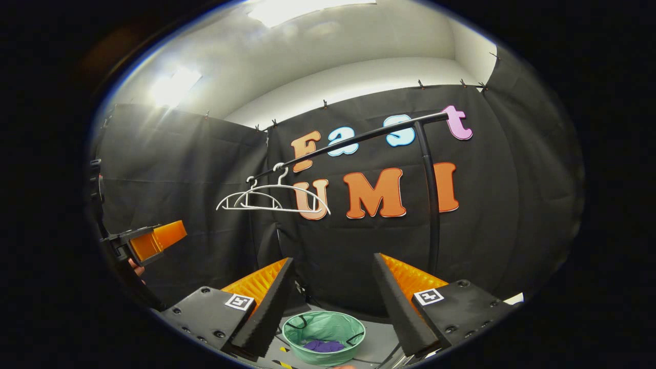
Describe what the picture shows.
A fisheye view shows an open gripper with orange fingers in front of a black rack with white hangers, a green basket with purple-blue cloth inside, and a black curtain with colourful letters reading "Fast UMI".
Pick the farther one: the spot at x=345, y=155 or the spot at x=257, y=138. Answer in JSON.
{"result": "spot at x=257, y=138"}
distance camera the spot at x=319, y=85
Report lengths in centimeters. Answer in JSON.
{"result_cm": 176.6}
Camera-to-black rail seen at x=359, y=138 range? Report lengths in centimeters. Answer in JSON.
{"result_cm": 36.6}
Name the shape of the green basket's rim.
Round, seen as an oval
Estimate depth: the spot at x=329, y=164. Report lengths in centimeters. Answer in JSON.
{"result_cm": 115.0}
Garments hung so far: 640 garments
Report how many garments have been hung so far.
So far, 640 garments have been hung.
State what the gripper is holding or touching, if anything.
The gripper is open and isn't holding anything.
